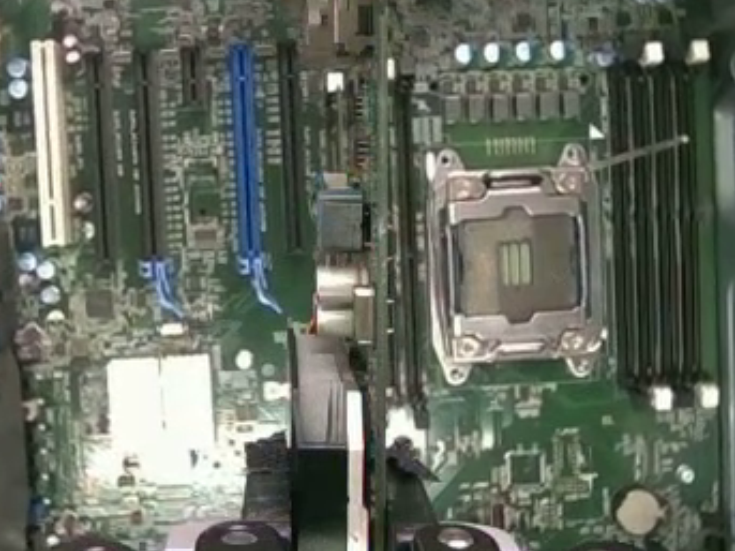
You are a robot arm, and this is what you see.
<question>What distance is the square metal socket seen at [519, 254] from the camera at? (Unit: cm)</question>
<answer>37.5</answer>
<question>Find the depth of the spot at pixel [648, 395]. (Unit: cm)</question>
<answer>38.0</answer>
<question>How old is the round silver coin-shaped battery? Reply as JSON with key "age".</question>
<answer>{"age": "can't tell from the photo"}</answer>
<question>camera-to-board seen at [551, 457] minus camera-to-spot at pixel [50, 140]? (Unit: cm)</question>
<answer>5.3</answer>
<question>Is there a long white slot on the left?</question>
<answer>Yes, there is a long white slot on the left.</answer>
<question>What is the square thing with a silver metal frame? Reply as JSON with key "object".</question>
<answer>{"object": "processor socket"}</answer>
